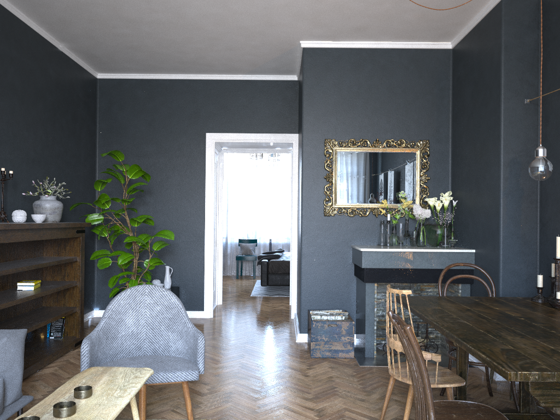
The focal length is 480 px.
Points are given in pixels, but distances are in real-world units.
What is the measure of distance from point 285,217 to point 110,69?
5.51 m

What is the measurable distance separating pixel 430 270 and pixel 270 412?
1990mm

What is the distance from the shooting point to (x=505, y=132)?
376 cm

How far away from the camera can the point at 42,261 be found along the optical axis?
13.4 feet

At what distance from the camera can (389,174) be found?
4838 mm

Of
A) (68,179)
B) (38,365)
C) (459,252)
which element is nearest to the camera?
(38,365)

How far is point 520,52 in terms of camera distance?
376 centimetres

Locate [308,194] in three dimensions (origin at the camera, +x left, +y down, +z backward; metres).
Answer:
(-0.29, -0.23, -4.86)

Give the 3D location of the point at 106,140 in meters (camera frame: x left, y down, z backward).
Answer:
(2.15, -0.96, -6.01)

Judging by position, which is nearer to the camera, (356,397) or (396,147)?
(356,397)

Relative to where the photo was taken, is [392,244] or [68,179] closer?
[392,244]

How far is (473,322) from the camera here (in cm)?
235

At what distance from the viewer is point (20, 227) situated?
11.2ft

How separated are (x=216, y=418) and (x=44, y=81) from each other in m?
3.61

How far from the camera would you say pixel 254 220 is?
1053cm

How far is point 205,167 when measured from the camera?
6.01m

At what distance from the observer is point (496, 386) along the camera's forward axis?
3.57 metres

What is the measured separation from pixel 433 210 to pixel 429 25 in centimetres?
170

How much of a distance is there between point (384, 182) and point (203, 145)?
2373 mm

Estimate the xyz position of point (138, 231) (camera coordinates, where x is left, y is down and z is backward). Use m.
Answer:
(1.76, 0.17, -6.00)

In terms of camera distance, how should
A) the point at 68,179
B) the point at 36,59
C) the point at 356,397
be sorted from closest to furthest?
the point at 356,397, the point at 36,59, the point at 68,179

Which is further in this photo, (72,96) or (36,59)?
(72,96)

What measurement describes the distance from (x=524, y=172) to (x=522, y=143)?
0.23 meters
